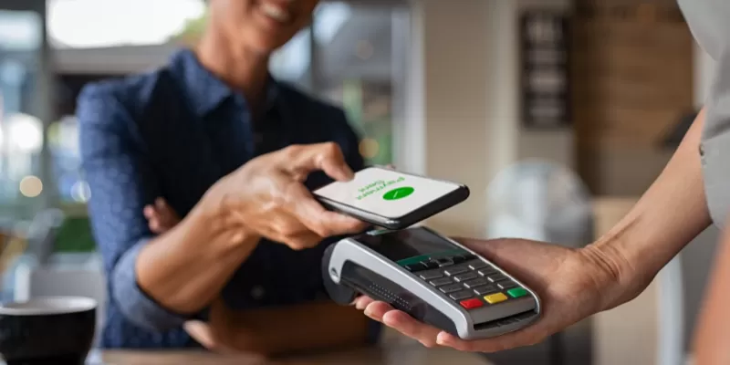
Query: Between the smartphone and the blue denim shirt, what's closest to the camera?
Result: The smartphone is in front.
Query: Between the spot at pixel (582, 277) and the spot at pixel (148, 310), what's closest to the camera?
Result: The spot at pixel (582, 277) is in front.
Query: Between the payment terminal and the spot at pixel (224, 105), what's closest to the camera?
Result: The payment terminal is in front.
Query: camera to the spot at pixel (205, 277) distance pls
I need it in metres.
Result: 1.27 metres.
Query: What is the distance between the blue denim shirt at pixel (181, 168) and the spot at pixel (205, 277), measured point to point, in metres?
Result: About 0.23 metres apart.
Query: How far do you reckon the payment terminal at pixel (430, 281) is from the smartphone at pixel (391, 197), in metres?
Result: About 0.07 metres.
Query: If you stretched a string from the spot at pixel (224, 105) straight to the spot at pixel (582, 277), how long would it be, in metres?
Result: Roughly 0.64 metres in a straight line.
